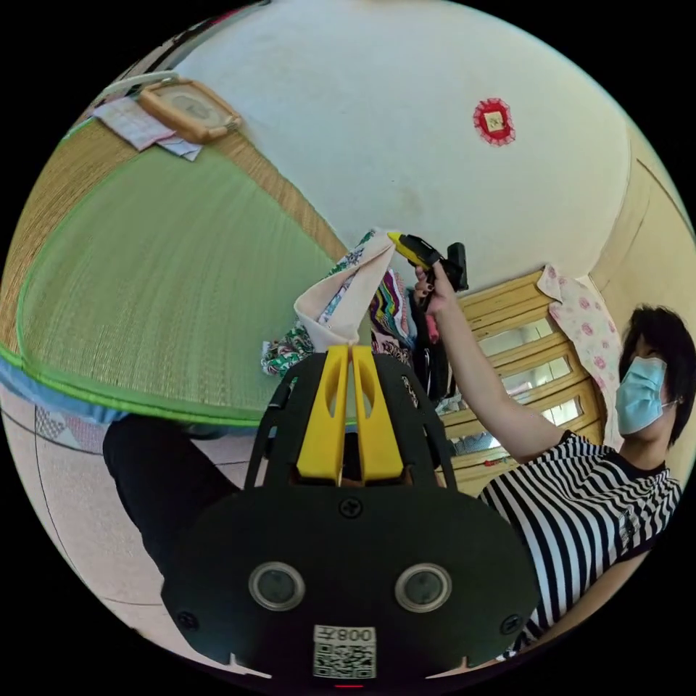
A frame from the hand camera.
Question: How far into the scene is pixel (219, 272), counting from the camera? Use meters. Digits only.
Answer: 0.422

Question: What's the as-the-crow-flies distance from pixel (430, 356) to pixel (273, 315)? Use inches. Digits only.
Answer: 62.2

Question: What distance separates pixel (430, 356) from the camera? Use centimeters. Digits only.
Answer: 182.3

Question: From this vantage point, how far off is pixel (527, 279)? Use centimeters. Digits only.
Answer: 184.9

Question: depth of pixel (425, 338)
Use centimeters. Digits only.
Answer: 185.8

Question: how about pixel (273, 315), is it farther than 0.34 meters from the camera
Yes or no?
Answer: yes

